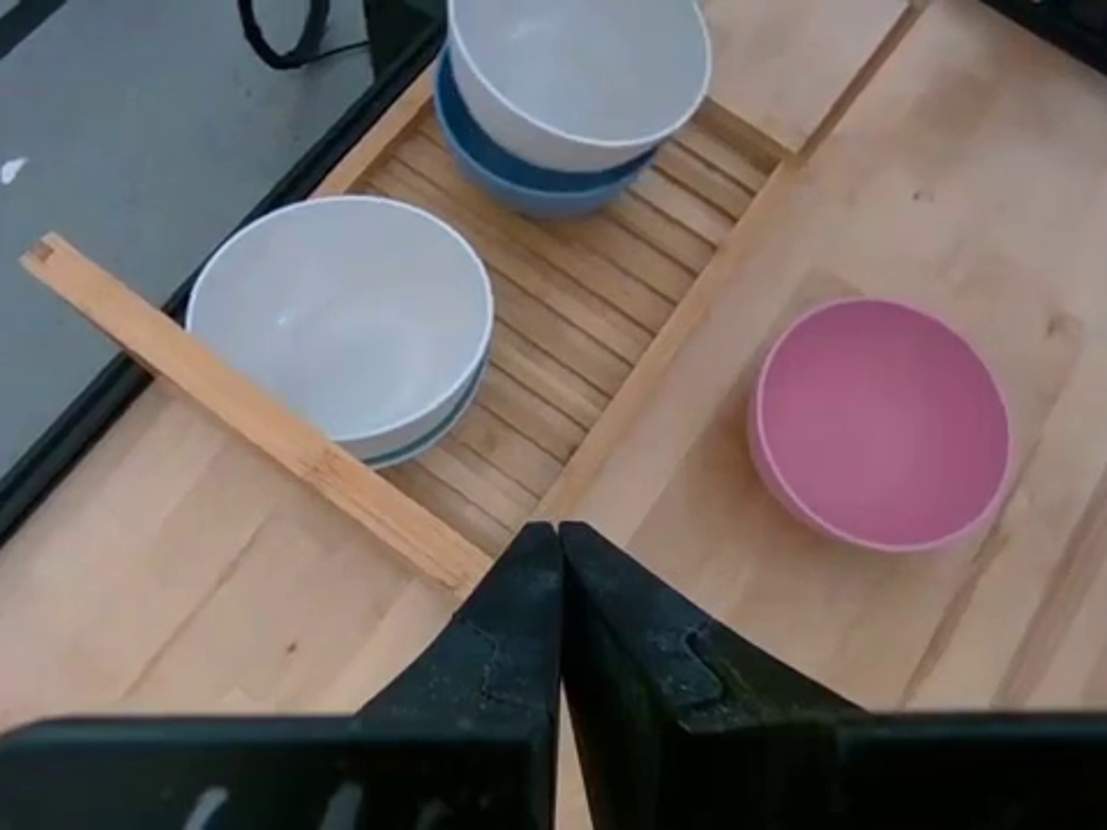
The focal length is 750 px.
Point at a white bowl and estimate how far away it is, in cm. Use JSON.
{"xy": [577, 72], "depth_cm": 45.2}
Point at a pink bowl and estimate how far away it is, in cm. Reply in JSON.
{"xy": [882, 420], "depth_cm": 47.7}
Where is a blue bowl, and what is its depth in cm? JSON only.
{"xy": [526, 180], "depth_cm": 44.8}
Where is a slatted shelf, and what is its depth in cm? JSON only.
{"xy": [550, 393], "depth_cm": 47.9}
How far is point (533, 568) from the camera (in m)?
0.086
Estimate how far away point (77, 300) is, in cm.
30.8
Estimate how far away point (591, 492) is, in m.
0.471
